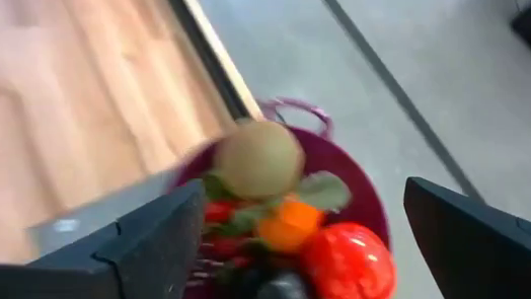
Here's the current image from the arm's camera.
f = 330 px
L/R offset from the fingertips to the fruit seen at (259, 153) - left by 2.3 centimetres
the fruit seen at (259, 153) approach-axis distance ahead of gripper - 7.7 centimetres
